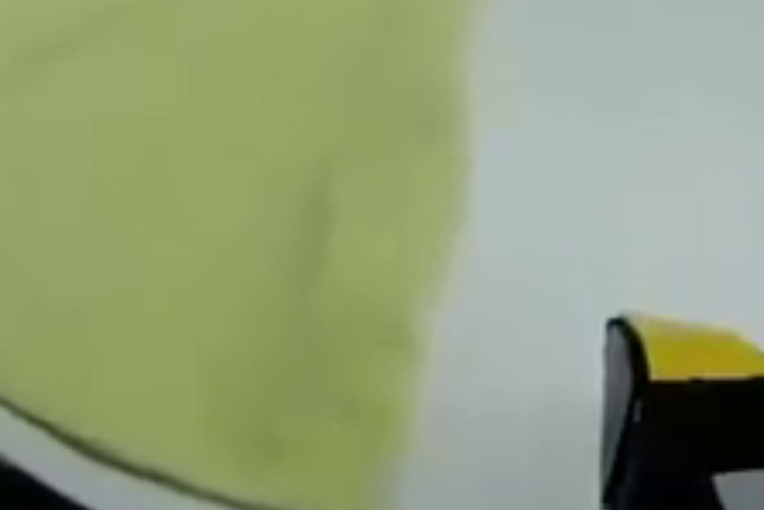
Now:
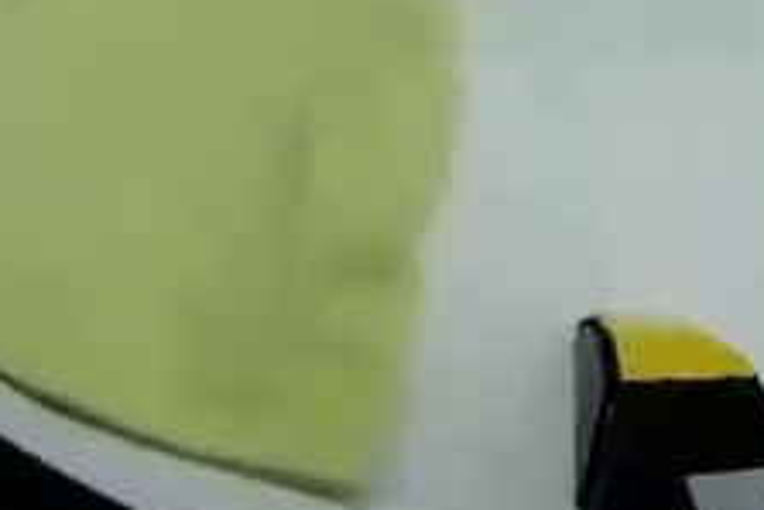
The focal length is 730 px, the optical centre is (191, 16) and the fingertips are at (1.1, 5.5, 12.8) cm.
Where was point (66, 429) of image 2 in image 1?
[94, 471]
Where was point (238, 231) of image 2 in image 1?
[260, 291]
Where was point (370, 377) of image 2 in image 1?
[382, 428]
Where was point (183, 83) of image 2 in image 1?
[209, 151]
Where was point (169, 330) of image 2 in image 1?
[192, 380]
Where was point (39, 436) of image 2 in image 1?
[69, 477]
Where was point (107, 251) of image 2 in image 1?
[135, 308]
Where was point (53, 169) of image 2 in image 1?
[82, 227]
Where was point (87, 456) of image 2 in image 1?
[114, 497]
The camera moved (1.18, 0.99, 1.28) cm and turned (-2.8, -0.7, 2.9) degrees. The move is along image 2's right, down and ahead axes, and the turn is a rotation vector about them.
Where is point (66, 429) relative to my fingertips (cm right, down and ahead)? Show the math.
Match in image 1: (94, 471)
Lens distortion: too large to triangulate
Depth by eye ≈ 14.0 cm
Right of the camera ≈ -2.7 cm
Down from the camera ≈ 9.1 cm
From the fingertips = (right, down, depth) − fingertips = (-2.7, 9.1, 14.0) − (1.1, 5.5, 12.8) = (-3.8, 3.6, 1.2) cm
Between the fingers? no
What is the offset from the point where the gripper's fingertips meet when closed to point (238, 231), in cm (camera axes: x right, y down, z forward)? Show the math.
Match in image 1: (260, 291)
Lens distortion: too large to triangulate
Depth by eye ≈ 15.2 cm
Right of the camera = (x − centre x) × depth ÷ focal length = (238 − 191) × 15.2 ÷ 730 = 1.0 cm
Down from the camera = (y − centre y) × depth ÷ focal length = (231 − 16) × 15.2 ÷ 730 = 4.5 cm
From the fingertips = (right, down, depth) − fingertips = (1.0, 4.5, 15.2) − (1.1, 5.5, 12.8) = (-0.1, -1.0, 2.4) cm
Between the fingers? no
